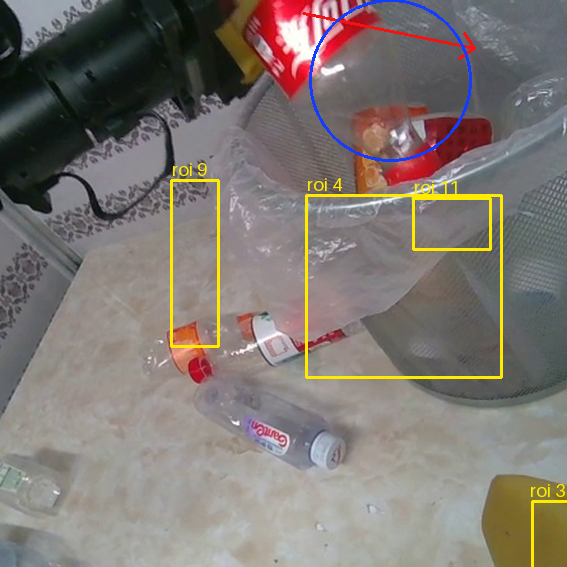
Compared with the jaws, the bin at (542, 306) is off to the right.
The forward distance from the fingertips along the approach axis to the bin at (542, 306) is 22.9 cm.
